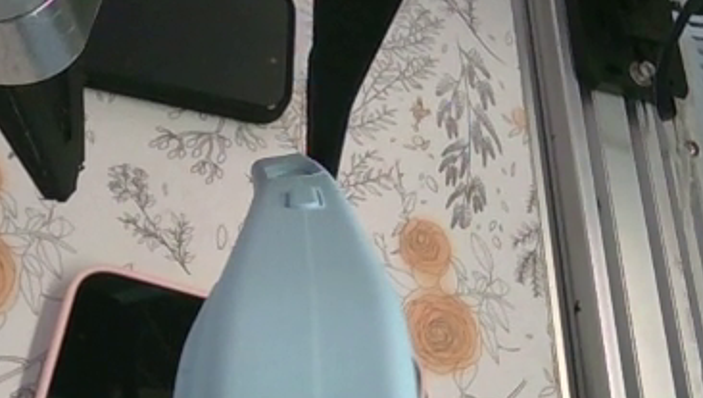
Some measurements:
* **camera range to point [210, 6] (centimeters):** 39.0
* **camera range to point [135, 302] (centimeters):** 31.4
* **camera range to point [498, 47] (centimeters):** 46.9
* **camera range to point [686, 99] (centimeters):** 50.0
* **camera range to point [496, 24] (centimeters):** 47.5
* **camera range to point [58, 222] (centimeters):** 32.6
